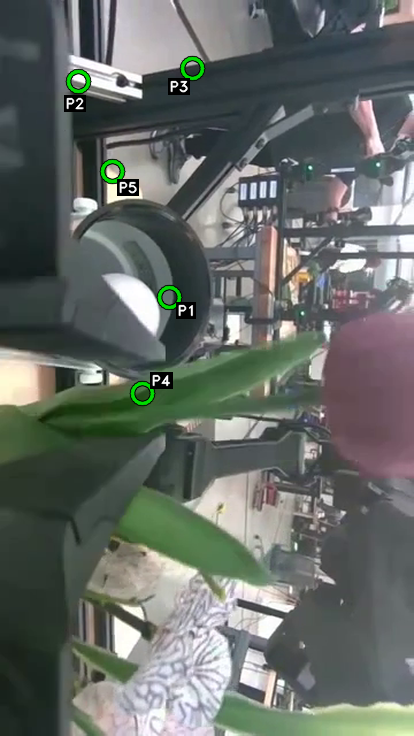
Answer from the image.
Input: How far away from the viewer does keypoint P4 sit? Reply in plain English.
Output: About 103 mm from the camera.
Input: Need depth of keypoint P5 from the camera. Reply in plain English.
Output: Keypoint P5 sits about 442 mm away.
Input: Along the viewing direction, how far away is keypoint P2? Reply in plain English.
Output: It's about 303 mm away.
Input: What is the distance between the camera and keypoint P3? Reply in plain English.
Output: I'd estimate 307 mm.
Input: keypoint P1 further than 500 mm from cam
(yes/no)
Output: No.
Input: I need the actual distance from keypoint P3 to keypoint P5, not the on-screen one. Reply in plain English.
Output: ~171 mm
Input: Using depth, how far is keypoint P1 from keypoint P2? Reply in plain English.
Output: approx 210 mm
